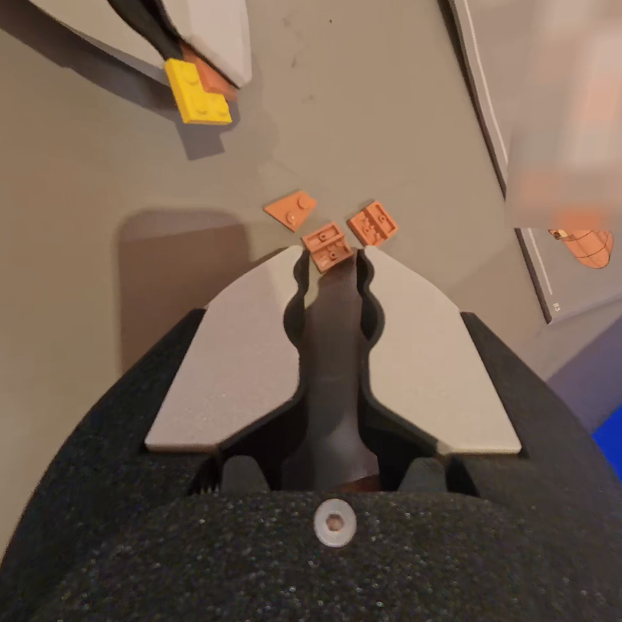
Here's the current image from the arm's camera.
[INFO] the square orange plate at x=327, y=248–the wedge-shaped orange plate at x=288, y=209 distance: 22 mm
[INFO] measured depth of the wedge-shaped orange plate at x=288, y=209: 143 mm
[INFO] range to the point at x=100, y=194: 136 mm
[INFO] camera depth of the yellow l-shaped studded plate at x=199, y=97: 97 mm
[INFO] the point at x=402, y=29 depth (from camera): 152 mm
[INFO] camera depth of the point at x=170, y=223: 140 mm
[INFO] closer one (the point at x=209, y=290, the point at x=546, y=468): The point at x=546, y=468
